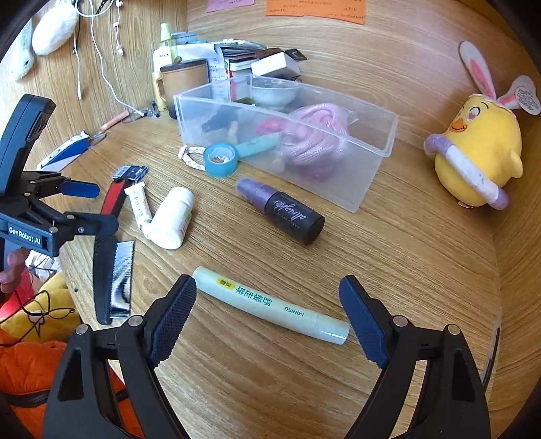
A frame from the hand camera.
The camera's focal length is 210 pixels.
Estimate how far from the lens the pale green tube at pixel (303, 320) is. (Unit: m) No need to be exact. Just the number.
0.11
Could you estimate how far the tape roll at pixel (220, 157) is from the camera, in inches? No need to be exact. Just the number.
9
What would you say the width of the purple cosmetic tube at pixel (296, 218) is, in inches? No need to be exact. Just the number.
1
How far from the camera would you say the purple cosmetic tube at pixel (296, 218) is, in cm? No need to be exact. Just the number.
15
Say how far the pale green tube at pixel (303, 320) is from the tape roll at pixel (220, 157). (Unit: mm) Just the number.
191
